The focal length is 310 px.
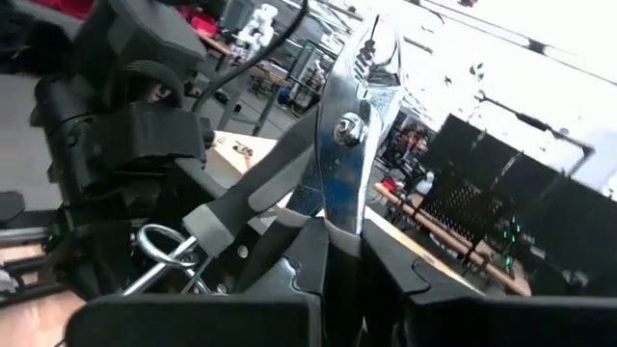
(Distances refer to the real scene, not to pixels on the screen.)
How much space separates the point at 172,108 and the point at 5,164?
7.231 feet

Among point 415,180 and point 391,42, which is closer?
point 391,42

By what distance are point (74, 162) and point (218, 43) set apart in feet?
11.665

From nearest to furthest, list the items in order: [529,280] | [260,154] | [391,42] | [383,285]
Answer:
[383,285]
[391,42]
[260,154]
[529,280]

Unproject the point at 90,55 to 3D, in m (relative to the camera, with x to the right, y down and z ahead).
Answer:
(-0.145, -0.079, 0.204)

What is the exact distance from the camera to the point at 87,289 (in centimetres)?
18.4

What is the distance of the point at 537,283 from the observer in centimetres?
230.5

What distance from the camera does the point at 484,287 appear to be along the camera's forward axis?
2.072m

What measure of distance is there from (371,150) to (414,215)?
7.612 ft

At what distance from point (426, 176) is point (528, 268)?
1.068 meters

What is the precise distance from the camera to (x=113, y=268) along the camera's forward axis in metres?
0.192

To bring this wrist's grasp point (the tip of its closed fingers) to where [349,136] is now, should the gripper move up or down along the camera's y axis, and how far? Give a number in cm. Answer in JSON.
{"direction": "up", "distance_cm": 2.9}

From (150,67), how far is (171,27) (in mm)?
33

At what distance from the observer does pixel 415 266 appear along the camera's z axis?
0.069m

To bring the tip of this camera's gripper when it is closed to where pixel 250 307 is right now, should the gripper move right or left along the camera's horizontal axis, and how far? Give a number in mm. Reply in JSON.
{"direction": "left", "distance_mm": 17}

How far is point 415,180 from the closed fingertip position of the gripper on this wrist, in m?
2.464

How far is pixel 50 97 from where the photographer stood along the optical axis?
0.221 meters

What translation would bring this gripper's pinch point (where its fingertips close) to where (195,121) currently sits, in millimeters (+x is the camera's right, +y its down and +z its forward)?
(-89, -55, 104)

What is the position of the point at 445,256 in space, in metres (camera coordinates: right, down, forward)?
(0.943, 0.568, 2.162)

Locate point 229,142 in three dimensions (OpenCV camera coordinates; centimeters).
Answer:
(-37.8, -15.6, 147.1)

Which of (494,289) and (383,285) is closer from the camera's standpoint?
(383,285)

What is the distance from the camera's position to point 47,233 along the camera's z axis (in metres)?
0.184

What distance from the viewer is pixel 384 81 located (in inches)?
3.46

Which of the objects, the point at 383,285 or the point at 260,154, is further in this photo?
the point at 260,154

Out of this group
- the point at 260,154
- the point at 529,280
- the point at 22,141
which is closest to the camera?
the point at 260,154

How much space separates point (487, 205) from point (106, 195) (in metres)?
2.347

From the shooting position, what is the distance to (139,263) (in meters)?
0.203
